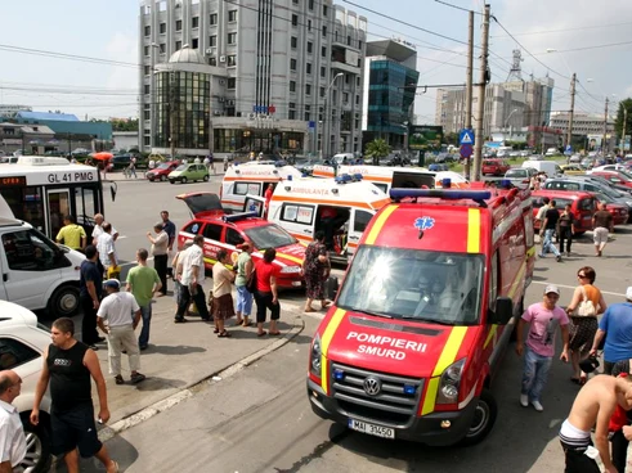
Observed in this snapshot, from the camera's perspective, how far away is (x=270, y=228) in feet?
44.6

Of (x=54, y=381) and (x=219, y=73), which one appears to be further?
(x=219, y=73)

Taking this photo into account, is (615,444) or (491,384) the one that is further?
(491,384)

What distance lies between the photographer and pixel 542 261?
1702cm

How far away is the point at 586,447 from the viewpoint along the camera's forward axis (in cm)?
440

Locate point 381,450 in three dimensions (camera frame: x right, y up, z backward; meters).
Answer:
(0.71, -2.32, -5.98)

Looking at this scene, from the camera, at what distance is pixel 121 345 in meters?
7.56

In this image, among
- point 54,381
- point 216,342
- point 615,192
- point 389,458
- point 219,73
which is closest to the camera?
point 54,381

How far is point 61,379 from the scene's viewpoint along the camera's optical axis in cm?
489

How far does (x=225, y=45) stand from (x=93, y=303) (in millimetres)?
76901

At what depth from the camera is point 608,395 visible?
13.9 feet

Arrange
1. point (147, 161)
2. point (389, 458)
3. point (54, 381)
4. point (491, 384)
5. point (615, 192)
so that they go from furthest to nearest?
point (147, 161), point (615, 192), point (491, 384), point (389, 458), point (54, 381)

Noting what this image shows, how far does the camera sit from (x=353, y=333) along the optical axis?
6011 millimetres

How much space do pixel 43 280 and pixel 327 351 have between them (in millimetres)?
6693

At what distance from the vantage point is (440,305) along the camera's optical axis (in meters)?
6.30

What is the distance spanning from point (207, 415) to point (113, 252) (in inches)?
222

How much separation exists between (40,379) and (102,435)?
1585 millimetres

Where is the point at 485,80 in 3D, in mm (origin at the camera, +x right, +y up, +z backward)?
(6264, 5773, -20520)

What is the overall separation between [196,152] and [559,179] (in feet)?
199

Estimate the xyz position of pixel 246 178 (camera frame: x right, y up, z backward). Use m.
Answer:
(-2.52, 2.12, -19.93)

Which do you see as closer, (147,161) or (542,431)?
(542,431)

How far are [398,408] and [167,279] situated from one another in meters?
9.72

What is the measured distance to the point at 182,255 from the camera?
1028 centimetres
